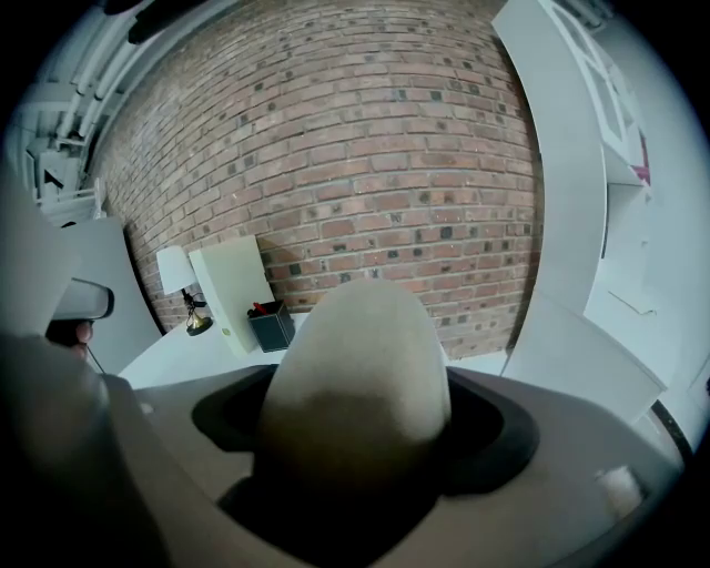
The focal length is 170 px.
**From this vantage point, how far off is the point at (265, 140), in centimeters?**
41.4

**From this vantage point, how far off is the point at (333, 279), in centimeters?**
58.6

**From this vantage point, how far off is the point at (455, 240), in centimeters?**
51.1

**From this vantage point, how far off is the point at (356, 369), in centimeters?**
6.2

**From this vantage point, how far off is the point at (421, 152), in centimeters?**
41.6

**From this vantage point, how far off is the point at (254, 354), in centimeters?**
42.4

